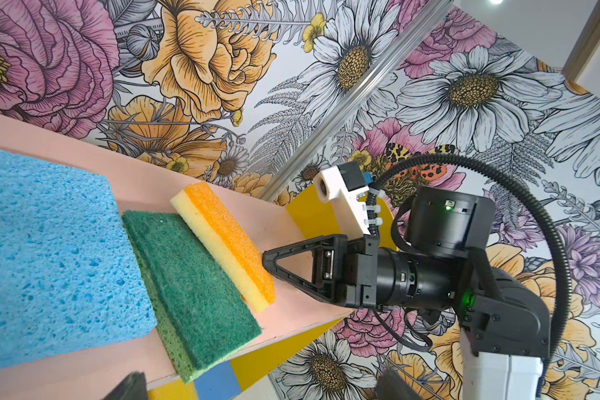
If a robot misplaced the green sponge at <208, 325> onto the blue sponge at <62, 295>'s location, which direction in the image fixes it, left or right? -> right
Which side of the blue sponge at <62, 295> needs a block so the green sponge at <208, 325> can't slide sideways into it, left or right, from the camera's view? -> right
